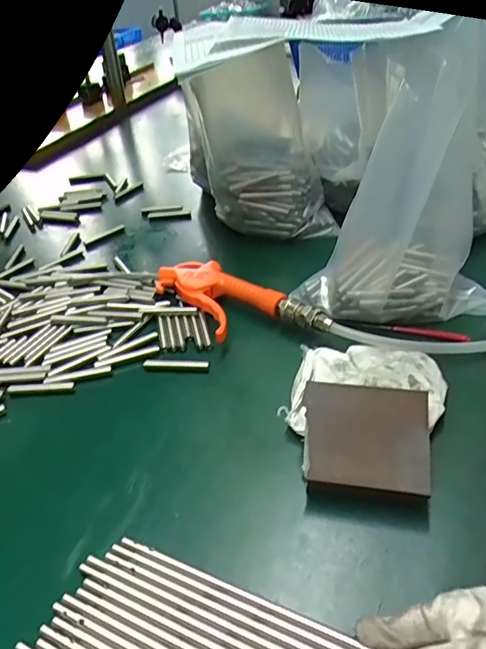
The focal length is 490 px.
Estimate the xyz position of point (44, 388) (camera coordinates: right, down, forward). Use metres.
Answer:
(-0.170, 0.054, 0.416)

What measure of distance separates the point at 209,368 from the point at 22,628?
0.726 ft

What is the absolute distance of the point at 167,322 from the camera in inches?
18.58

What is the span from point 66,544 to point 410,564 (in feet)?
0.696

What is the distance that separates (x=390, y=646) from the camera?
0.241 m

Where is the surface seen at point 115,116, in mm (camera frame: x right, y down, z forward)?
(-286, -467, 1090)

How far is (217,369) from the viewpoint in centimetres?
42.3

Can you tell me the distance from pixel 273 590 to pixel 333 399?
0.121 meters

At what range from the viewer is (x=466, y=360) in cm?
39.6

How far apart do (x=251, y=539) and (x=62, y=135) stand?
1073mm

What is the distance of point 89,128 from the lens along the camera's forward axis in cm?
111.3

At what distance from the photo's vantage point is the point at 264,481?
329mm

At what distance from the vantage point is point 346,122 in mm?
609

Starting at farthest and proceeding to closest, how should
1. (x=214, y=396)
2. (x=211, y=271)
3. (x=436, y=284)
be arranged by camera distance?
(x=211, y=271)
(x=436, y=284)
(x=214, y=396)

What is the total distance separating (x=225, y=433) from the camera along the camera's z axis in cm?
36.5

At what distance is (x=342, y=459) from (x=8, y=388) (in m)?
0.290

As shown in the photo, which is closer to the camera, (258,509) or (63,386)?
(258,509)

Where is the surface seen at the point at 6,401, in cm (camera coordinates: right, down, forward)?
(-19.9, 6.5, 40.9)

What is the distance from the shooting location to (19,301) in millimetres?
517

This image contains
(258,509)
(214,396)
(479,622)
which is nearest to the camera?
(479,622)

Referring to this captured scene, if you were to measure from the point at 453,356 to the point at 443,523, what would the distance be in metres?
0.146

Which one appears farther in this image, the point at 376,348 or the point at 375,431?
the point at 376,348

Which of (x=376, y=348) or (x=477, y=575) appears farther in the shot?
(x=376, y=348)
